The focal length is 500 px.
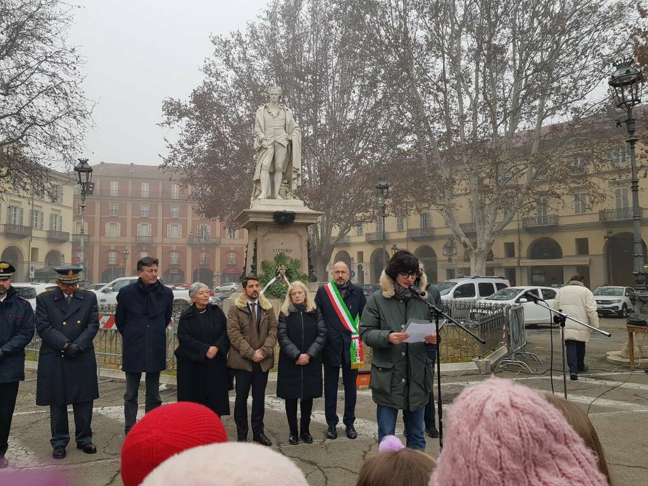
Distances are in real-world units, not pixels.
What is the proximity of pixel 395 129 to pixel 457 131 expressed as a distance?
11.7 feet

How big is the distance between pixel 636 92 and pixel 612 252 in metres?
34.4

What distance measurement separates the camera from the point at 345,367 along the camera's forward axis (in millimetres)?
5590

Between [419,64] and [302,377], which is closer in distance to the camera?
[302,377]

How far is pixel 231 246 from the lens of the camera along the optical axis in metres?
75.9

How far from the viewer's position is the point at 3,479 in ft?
4.74

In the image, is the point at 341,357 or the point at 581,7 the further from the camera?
the point at 581,7

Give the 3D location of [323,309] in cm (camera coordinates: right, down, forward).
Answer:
(-1, 77, 572)

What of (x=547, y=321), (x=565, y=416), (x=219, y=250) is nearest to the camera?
(x=565, y=416)

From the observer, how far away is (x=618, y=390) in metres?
7.36

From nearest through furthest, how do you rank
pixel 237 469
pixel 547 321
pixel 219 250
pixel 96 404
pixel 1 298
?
1. pixel 237 469
2. pixel 1 298
3. pixel 96 404
4. pixel 547 321
5. pixel 219 250

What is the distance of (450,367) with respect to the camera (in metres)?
8.97

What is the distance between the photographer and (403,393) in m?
4.07

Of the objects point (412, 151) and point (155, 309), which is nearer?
point (155, 309)

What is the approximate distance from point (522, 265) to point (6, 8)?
39.2 m

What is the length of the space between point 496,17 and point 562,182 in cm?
795

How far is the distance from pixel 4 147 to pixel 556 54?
2208 cm

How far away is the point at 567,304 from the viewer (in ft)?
27.7

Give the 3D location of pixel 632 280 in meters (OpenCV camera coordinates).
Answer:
(23.99, 2.88, 38.72)

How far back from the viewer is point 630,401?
6.71 m

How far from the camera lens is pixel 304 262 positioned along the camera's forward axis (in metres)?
11.3

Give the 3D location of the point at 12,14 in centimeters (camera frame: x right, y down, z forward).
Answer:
(-1020, -749, 1630)

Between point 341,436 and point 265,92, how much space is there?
2195 centimetres
